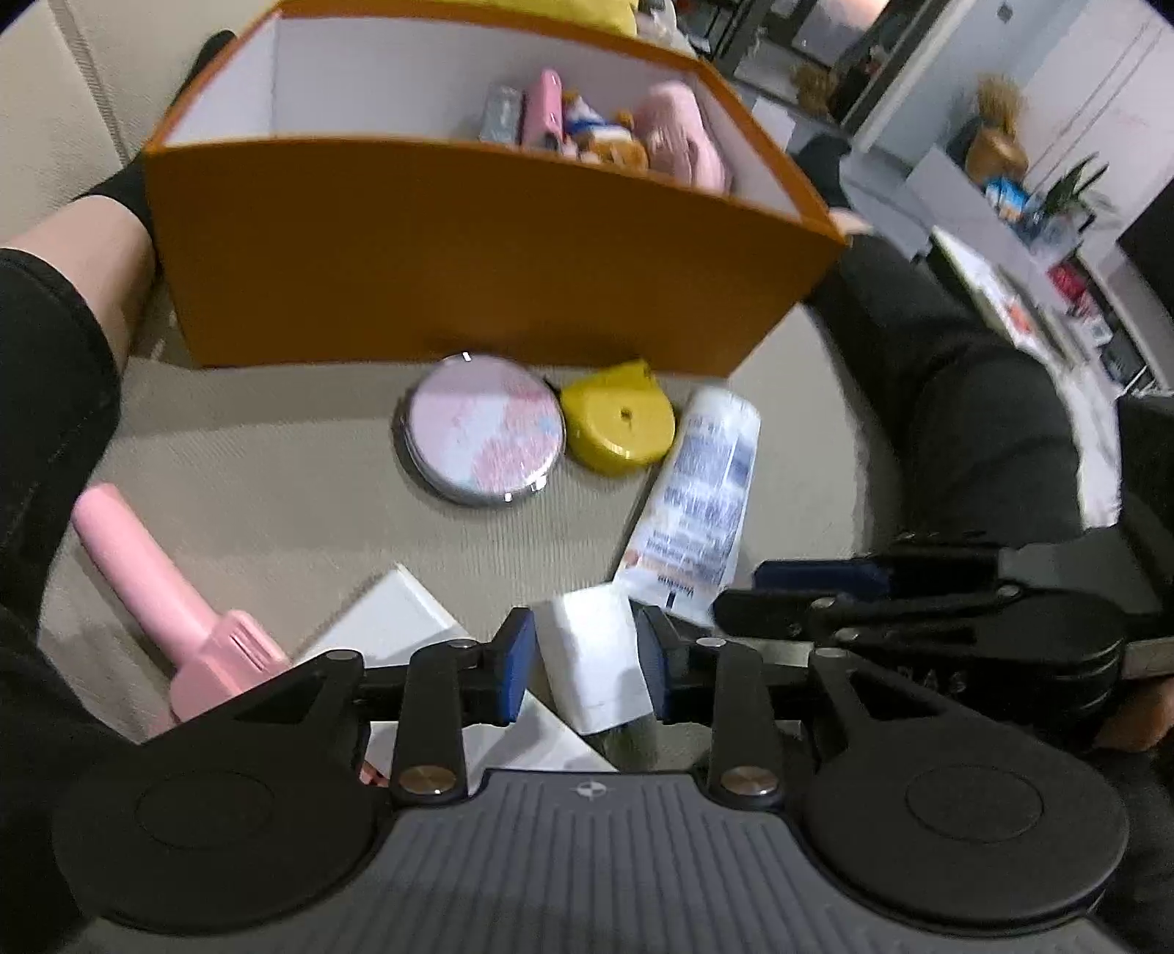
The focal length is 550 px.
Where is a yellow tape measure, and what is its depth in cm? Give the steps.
Pixel: (617, 426)
Endpoints: (602, 369), (633, 473)
Size in pixels = √((633 - 602)² + (473 - 369)²) = 109 px
Physical size ≈ 4.9 cm
Depth = focal length · physical size / size in pixels = 550 · 4.9 / 109 = 24.7 cm
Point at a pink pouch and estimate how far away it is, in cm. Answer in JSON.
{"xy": [679, 136], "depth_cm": 25.8}
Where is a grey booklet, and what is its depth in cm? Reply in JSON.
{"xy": [501, 111], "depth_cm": 26.5}
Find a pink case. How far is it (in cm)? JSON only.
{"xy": [545, 111], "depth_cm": 24.3}
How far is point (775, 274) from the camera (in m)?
0.209
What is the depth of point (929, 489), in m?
0.281
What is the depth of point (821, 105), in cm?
227.2
